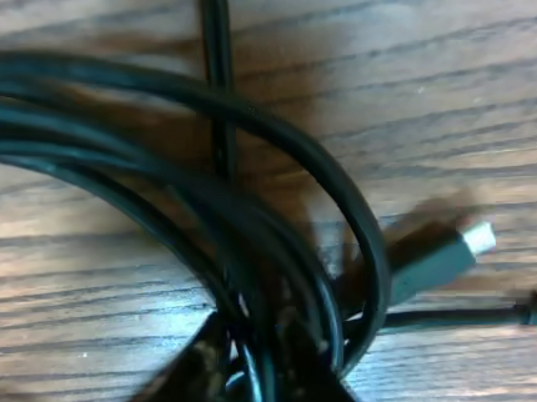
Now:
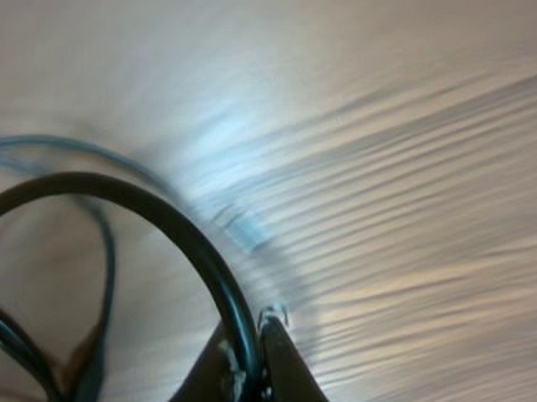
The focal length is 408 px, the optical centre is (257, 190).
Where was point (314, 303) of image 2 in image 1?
out of view
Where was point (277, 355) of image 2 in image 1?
on the gripper
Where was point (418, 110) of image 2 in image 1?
out of view
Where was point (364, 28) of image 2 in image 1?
out of view
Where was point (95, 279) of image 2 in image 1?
out of view
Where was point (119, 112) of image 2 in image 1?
out of view
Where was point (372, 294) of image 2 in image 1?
out of view
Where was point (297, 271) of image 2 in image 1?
out of view
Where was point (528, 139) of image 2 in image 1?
out of view
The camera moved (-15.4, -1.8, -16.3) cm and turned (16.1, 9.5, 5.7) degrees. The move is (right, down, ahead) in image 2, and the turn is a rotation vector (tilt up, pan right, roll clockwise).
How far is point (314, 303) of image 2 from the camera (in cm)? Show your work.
Match in image 1: out of view, so can't triangulate
Depth by eye ≈ 23.1 cm
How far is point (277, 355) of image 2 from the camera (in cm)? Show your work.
Match in image 1: it moves with the camera, so can't triangulate
Depth by eye ≈ 7.1 cm
